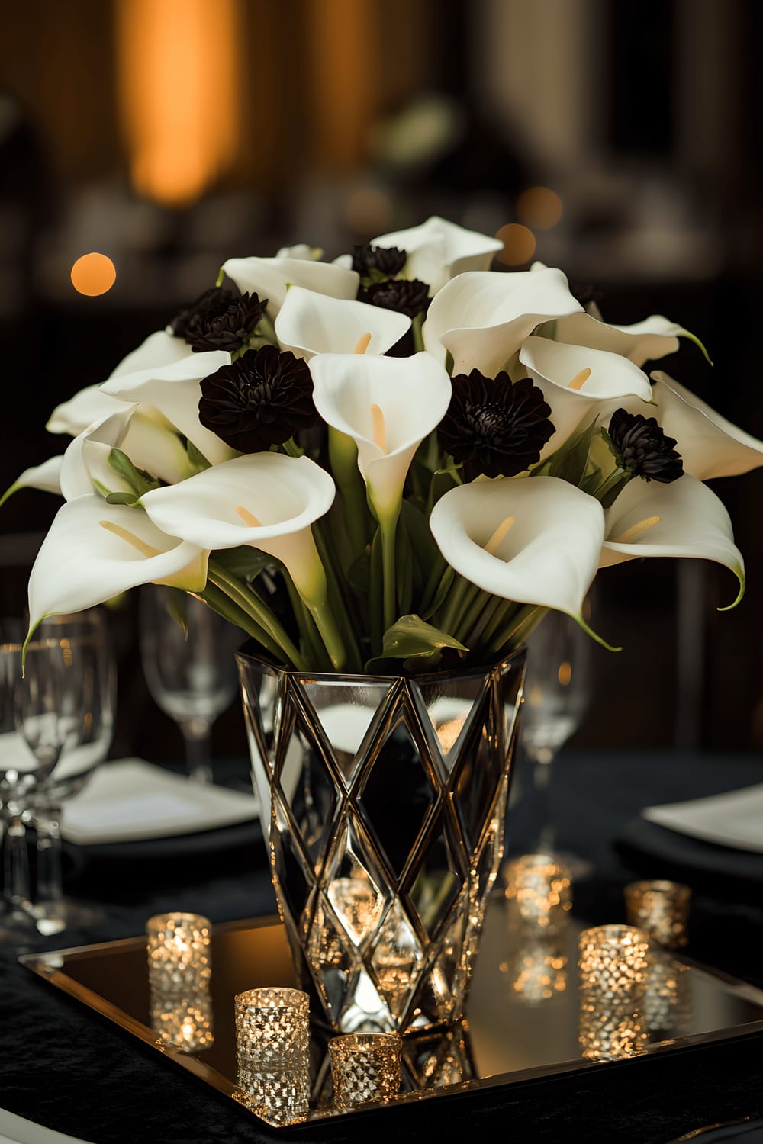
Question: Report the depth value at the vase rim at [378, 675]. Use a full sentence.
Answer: From where the picture was taken, the vase rim at [378, 675] is about 136.6 centimeters away.

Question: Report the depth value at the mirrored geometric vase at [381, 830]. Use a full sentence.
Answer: From where the picture was taken, the mirrored geometric vase at [381, 830] is about 138.7 centimeters away.

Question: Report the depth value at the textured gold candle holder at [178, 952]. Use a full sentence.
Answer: From where the picture was taken, the textured gold candle holder at [178, 952] is about 151.5 centimeters away.

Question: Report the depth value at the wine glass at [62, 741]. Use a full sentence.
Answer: From where the picture was taken, the wine glass at [62, 741] is about 163.2 centimeters away.

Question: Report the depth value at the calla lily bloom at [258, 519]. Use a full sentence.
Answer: From where the picture was taken, the calla lily bloom at [258, 519] is about 132.1 centimeters away.

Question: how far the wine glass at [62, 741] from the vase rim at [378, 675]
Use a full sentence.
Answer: The wine glass at [62, 741] and the vase rim at [378, 675] sit about 36.1 centimeters from each other.

